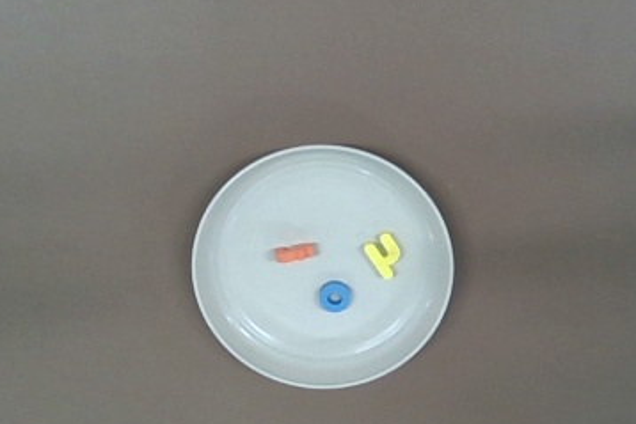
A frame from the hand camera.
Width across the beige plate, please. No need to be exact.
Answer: 0.20 metres
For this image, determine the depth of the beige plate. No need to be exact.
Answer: 0.56 metres
